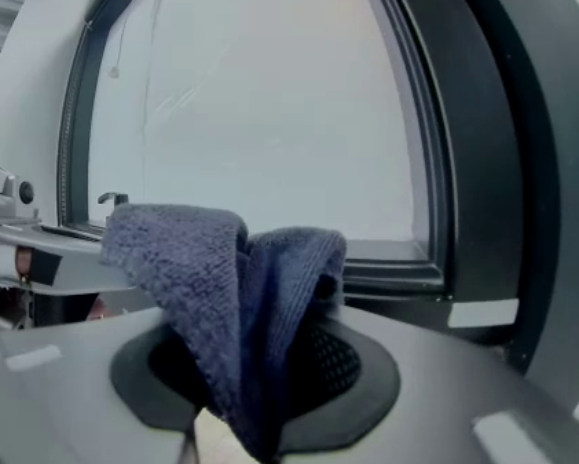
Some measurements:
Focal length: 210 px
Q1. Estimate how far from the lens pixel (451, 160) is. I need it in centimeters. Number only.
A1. 8.4

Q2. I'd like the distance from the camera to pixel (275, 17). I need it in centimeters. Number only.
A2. 16.6

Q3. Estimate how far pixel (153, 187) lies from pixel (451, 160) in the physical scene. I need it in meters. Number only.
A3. 0.368

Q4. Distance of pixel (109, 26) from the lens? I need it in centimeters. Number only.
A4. 35.6

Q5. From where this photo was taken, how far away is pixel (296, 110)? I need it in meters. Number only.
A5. 0.181

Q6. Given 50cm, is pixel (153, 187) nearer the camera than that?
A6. Yes.

